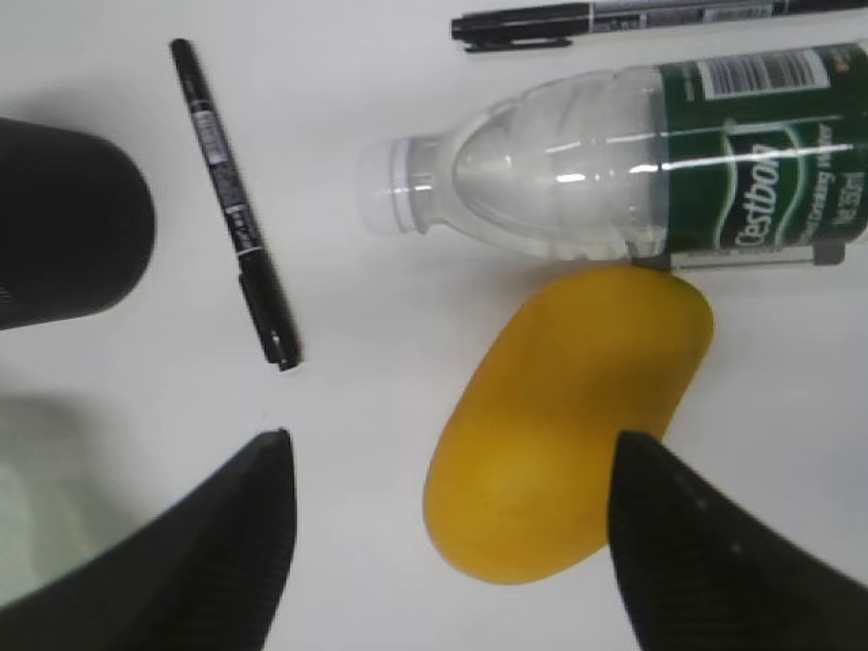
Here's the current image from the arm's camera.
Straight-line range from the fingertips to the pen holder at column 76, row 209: 7.4 in.
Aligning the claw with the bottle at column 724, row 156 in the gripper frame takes 2.9 in right and 1.9 in up.
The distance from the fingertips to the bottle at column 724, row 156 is 4.8 in.
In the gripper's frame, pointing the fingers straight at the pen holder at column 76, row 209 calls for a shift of 5.1 in left and 0.8 in up.
